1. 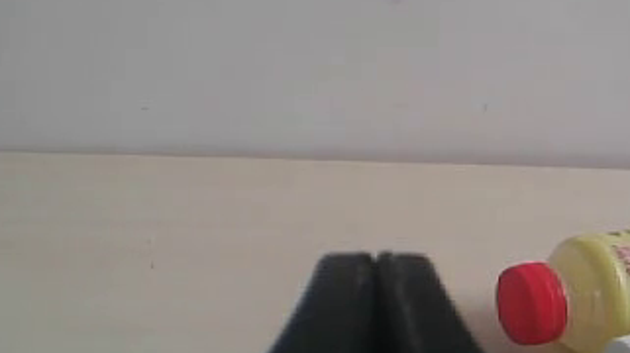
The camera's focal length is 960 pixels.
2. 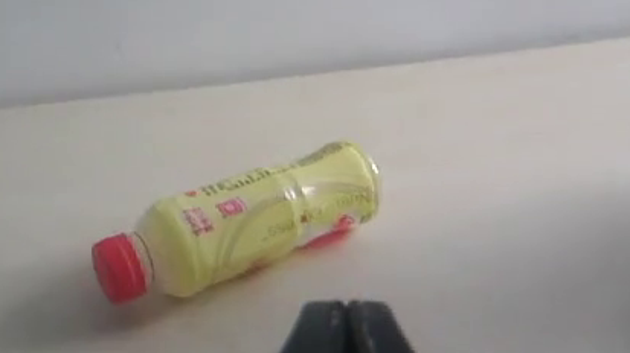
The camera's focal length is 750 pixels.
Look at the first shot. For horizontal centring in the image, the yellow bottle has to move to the left.
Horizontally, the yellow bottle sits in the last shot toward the left.
